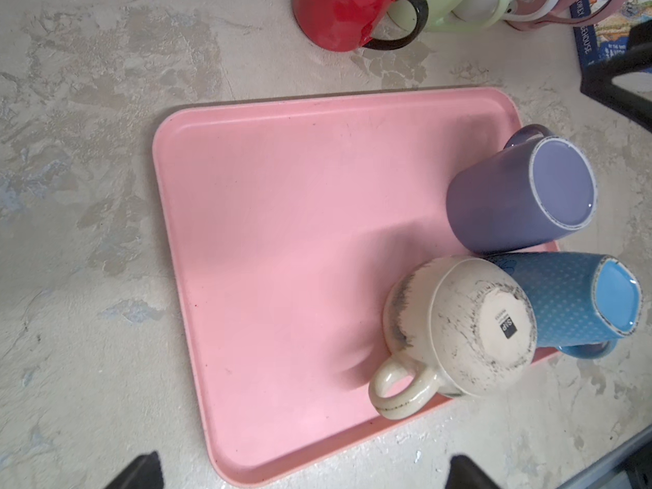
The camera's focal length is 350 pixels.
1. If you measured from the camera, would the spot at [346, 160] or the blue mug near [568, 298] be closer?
The blue mug near [568, 298]
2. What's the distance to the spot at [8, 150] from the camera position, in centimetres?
23.0cm
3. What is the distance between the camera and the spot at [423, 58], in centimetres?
38.1cm
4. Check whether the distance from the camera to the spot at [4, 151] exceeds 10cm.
Yes
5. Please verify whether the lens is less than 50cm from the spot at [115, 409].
Yes
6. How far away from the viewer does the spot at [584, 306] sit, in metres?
0.258m
